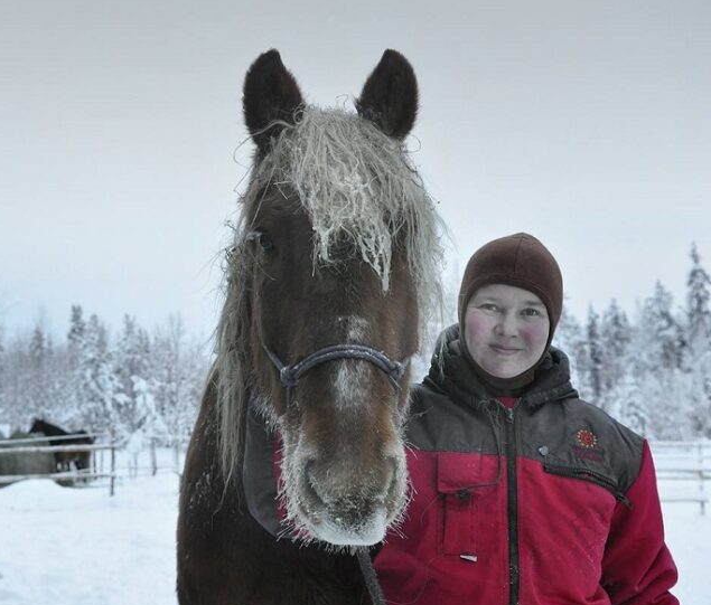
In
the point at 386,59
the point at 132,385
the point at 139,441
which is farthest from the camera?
the point at 132,385

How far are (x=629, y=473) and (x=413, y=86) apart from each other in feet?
5.92

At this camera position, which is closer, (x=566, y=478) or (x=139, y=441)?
(x=566, y=478)

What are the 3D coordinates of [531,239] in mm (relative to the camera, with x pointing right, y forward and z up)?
(742, 2523, 265)

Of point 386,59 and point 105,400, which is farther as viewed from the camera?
point 105,400

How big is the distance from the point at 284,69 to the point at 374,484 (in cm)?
181

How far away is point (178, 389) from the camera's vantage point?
50644 millimetres

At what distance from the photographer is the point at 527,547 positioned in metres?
2.08

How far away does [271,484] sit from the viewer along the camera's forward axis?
2.14m

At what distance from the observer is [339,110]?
2489 mm

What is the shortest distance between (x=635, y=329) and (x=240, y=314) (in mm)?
72741

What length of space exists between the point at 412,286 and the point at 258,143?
0.97 metres

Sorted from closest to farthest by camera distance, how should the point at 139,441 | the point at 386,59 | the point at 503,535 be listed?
the point at 503,535 < the point at 386,59 < the point at 139,441

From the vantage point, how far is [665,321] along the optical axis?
55.0 metres

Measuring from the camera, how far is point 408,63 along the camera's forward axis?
8.55 feet

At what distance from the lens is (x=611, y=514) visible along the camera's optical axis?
2.23 meters

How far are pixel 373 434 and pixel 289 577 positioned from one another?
0.94 m

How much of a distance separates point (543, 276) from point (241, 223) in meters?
1.23

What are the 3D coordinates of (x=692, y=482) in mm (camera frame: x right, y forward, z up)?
(11430, 20211, -6113)

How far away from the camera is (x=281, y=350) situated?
6.55 feet

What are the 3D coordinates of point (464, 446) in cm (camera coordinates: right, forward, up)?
(40, 221, -53)

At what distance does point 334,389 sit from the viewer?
171cm
